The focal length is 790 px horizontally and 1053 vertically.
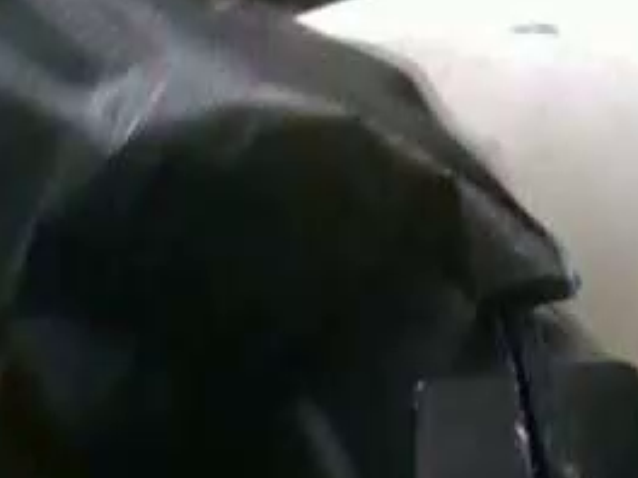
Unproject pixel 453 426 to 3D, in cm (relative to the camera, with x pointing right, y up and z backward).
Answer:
(1.8, -1.9, -10.5)

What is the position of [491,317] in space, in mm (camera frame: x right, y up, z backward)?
(28, -10, -125)

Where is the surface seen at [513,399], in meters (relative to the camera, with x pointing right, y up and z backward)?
(0.028, -0.017, -0.108)

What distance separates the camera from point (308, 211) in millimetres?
132

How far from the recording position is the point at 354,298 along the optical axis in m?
0.133

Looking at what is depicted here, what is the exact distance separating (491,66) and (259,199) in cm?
9.8

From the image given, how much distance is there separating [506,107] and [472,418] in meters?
0.118

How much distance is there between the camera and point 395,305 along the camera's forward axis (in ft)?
0.428

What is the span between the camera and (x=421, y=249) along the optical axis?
128 millimetres

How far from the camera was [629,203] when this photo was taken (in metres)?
0.197

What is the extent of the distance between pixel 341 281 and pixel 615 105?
0.093 metres

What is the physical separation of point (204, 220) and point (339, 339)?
0.087ft

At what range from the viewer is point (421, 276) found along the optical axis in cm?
12.9

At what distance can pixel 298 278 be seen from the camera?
13.4cm

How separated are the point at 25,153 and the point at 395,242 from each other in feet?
0.204

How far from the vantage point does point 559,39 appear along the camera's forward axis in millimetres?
192

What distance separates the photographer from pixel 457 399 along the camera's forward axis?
0.356ft
